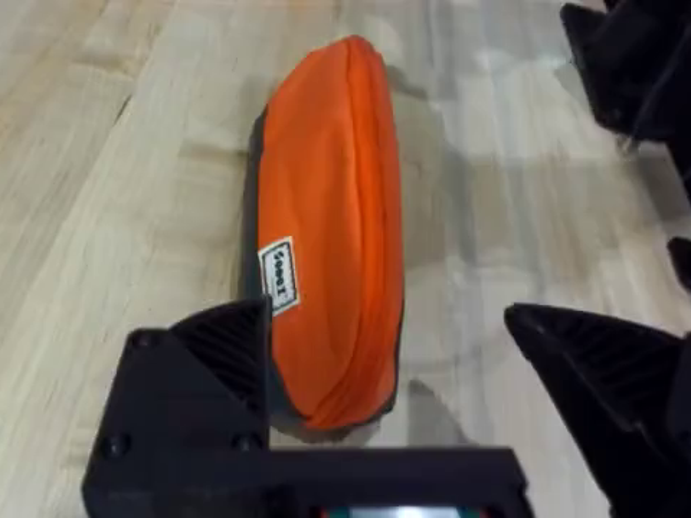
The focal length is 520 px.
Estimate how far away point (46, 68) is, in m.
0.350
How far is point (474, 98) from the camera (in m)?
0.434
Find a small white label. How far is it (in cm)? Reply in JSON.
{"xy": [275, 256], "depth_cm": 25.2}
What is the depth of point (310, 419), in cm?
22.5
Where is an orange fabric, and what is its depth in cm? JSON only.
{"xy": [330, 196], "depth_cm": 23.1}
